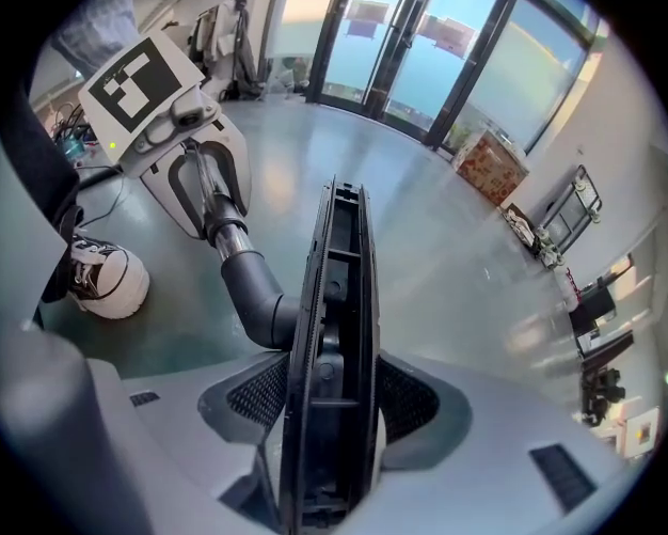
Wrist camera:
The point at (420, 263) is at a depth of 29.8 cm.
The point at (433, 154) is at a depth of 127.3 cm.
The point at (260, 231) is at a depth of 24.6 cm.
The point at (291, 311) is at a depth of 10.7 cm.
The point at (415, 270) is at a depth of 28.2 cm.
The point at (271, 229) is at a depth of 25.3 cm.
